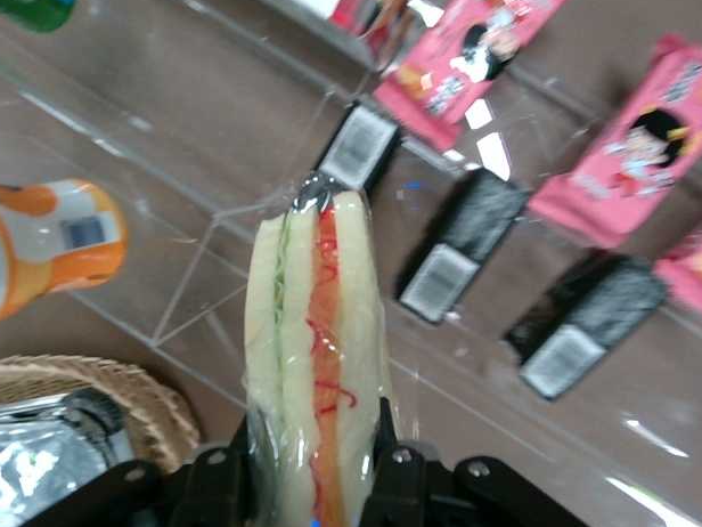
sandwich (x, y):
[318, 357]
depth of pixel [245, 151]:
34.3 centimeters
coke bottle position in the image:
Coke bottle not found
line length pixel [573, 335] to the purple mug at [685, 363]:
Not found
